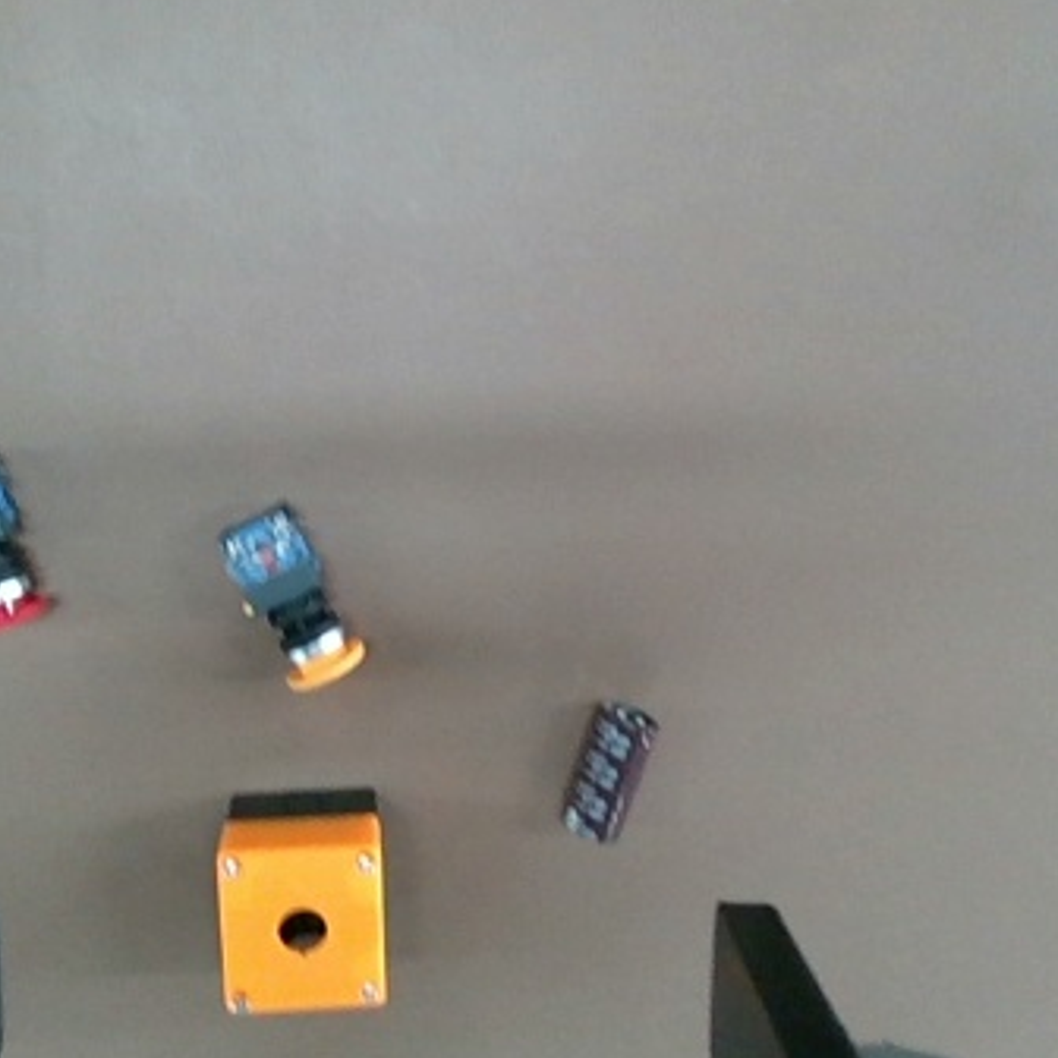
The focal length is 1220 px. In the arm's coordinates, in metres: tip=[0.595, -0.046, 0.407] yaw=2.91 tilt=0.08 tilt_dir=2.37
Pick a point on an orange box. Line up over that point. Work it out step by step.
Orange box: pixel (303, 848)
Going straight down, the gripper lands at: (352, 479)
Gap right in the image ≈ -0.025 m
Gap up in the image ≈ -0.156 m
Image right, in the arm's axes = (cos(yaw), sin(yaw)) = (cos(2.91), sin(2.91)) = (-0.973, 0.230)
Image up, in the arm's axes = (-sin(yaw), cos(yaw)) = (-0.230, -0.973)
Move = gap right × image right + gap up × image up = -0.025 × (-0.973, 0.230) + (-0.156) × (-0.230, -0.973) = (0.060, 0.146) m
New position = tip + move = (0.595, -0.046) + (0.060, 0.146) = (0.655, 0.100) m
Distance to move = √(0.060² + 0.146²) = 0.158 m
Lined up already (within 0.02 m)? 0.158 ≥ 0.02, so no
